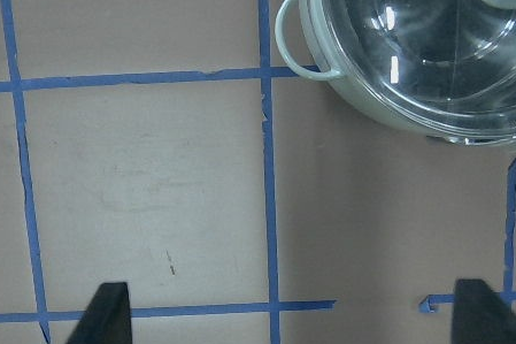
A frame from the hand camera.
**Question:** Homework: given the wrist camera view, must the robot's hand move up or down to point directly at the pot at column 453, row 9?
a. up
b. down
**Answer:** a

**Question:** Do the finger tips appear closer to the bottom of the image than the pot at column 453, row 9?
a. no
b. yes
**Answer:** b

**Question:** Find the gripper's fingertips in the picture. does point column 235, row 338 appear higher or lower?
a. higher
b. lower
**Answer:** b

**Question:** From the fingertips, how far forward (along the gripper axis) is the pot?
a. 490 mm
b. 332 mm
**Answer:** b

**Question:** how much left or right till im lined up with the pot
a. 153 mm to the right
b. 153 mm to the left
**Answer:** a

